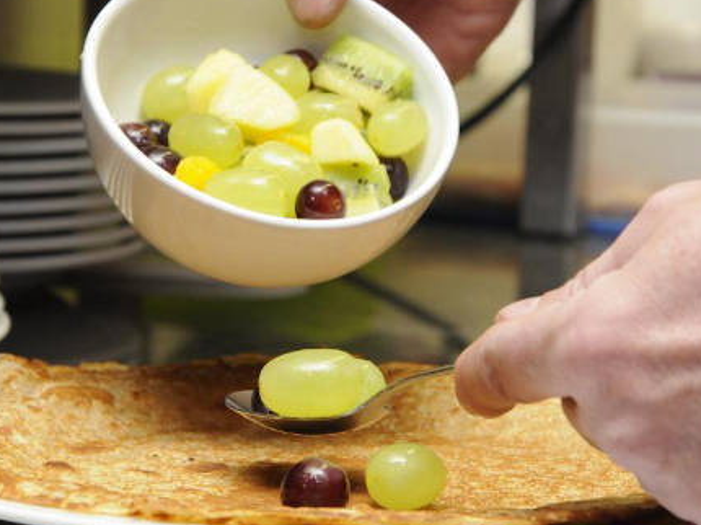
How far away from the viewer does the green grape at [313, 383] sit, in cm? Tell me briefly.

Close to 62.0cm.

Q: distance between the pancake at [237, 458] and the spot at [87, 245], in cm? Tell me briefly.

Around 27.6cm, point to point.

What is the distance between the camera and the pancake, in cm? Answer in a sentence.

It's 64.4cm away.

